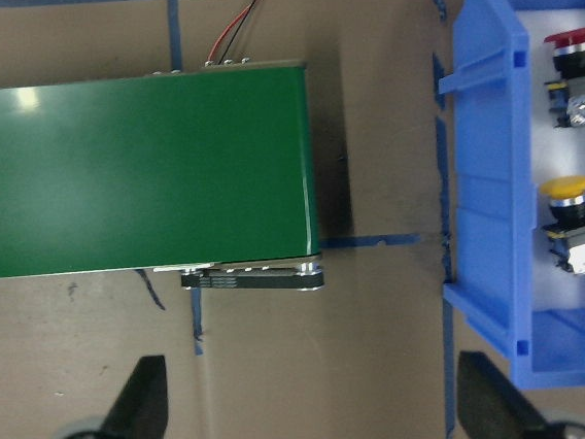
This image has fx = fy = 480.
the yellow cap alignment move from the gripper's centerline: right 22.4 cm and up 3.6 cm
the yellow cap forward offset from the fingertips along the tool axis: 23.4 cm
